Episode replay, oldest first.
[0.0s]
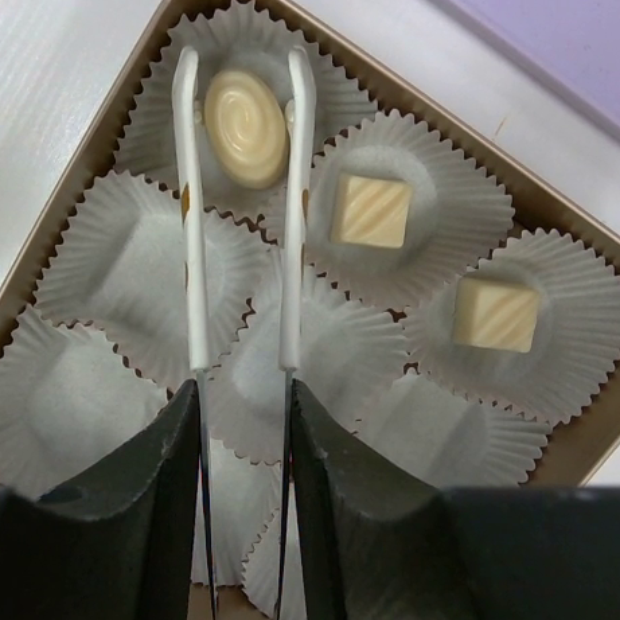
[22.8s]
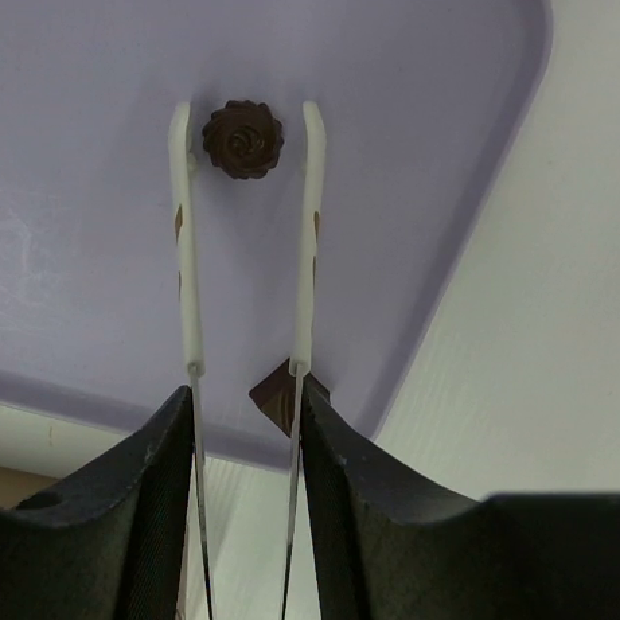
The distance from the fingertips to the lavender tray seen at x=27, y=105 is 136 millimetres.
